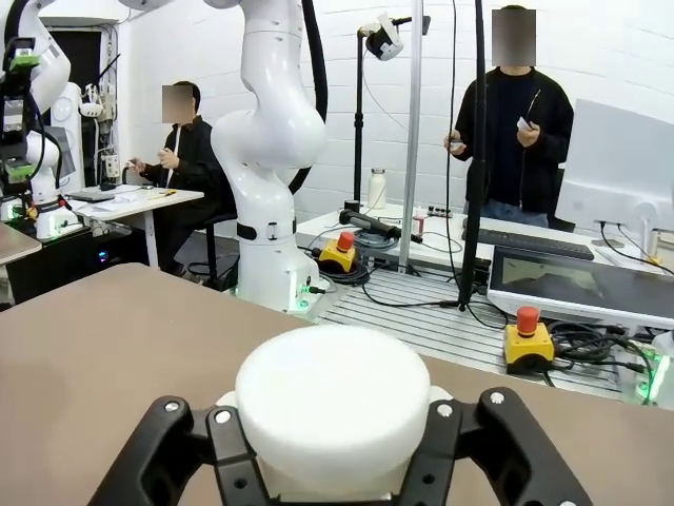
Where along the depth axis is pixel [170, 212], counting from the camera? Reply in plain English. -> In camera coordinates, pixel [170, 212] has a depth of 2103 millimeters.
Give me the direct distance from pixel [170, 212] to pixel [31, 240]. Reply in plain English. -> The distance separating pixel [170, 212] and pixel [31, 240] is roughly 969 millimeters.
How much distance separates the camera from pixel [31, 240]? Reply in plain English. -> Pixel [31, 240] has a depth from the camera of 1191 millimeters.
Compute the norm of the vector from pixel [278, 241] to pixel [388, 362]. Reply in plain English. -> The segment joining pixel [278, 241] and pixel [388, 362] has a length of 607 millimeters.
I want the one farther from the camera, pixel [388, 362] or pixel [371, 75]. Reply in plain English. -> Comparing pixel [388, 362] with pixel [371, 75], the object at greater depth is pixel [371, 75].
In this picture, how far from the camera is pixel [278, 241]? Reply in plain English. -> The depth at pixel [278, 241] is 697 millimeters.
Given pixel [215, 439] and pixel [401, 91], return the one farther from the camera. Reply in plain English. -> Measured from the camera, the farther of pixel [215, 439] and pixel [401, 91] is pixel [401, 91].
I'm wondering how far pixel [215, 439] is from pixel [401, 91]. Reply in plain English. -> As the crow flies, pixel [401, 91] to pixel [215, 439] is 2688 millimeters.
